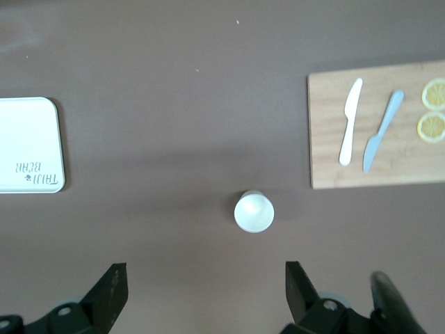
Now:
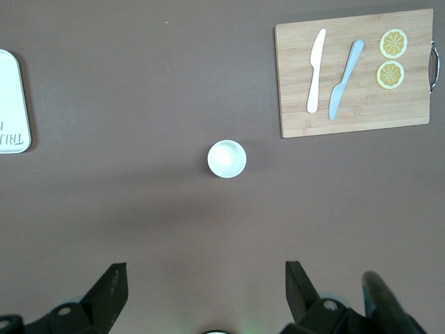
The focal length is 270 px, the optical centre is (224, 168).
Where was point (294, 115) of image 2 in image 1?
[325, 165]
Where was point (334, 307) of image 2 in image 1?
on the gripper
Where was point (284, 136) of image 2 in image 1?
[314, 186]
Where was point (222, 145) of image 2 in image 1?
[249, 199]
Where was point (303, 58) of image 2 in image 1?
[337, 108]
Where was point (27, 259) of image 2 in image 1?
[57, 292]
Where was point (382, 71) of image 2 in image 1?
[424, 122]
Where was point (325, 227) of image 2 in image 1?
[354, 280]
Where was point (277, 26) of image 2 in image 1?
[311, 75]
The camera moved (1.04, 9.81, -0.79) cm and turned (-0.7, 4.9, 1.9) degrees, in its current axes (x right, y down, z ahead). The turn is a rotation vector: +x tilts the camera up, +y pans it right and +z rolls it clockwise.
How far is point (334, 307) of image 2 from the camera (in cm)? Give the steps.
Same point in image 1: it moves with the camera, so can't triangulate
Depth: about 10.1 cm
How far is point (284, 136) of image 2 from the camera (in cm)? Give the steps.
Same point in image 1: (314, 186)
Lens distortion: small
Corrected for the turn = (314, 186) rotated by (0.7, -4.9, -1.9) degrees = (289, 180)
Shift in y = 180 - 136 = 44 px
Pixels from centre = 180 - 168 = 12 px
Depth = (focal length * move down - pixels from centre * move ahead) / shift = (270 * 9.81 - 12 * (-0.79)) / 44 = (2648.7 - (-9.48)) / 44 = 2658.18 / 44 = 60.4 cm
